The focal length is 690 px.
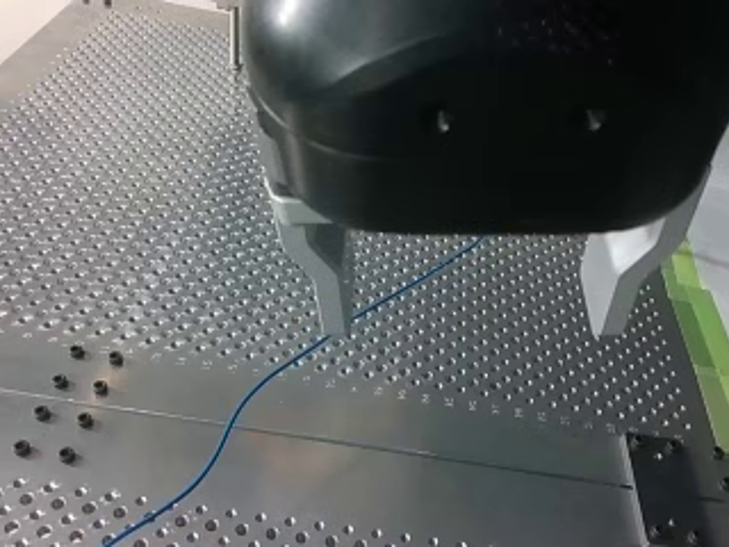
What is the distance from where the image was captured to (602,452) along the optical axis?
549 millimetres

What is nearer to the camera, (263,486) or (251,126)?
(263,486)

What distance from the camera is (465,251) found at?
71.8cm

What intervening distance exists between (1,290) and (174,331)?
0.478ft

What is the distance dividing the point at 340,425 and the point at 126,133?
17.60 inches

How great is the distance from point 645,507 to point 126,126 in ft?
2.162

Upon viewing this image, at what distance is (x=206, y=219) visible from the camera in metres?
0.702

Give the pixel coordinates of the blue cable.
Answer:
(251, 393)

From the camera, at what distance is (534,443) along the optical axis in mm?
547

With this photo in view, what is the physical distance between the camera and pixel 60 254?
2.100 ft

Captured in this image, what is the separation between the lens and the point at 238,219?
2.324ft

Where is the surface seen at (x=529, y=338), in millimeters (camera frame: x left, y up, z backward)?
(-154, -61, -637)

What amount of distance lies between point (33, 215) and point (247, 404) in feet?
0.973

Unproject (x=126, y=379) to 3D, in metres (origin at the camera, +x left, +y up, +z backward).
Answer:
(0.182, -0.081, -0.545)

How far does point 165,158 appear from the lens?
76.9 centimetres

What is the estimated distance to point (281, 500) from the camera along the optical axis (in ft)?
1.590

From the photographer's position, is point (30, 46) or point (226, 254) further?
point (30, 46)

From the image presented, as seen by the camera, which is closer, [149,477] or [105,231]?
[149,477]
